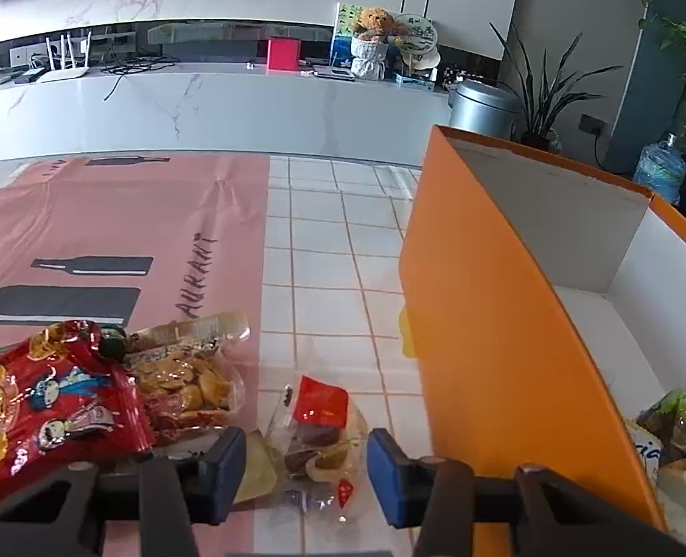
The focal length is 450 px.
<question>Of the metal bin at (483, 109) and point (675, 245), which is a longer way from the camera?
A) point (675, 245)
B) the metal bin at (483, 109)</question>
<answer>B</answer>
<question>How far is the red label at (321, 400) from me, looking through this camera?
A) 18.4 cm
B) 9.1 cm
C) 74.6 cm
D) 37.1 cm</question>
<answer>A</answer>
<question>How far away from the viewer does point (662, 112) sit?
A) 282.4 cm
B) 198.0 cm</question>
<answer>B</answer>
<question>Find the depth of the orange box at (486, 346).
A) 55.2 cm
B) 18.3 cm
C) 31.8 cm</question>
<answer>B</answer>
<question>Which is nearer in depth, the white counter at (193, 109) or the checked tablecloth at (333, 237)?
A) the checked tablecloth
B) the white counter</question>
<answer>A</answer>
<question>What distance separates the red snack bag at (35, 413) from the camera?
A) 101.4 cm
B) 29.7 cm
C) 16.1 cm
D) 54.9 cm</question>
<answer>C</answer>
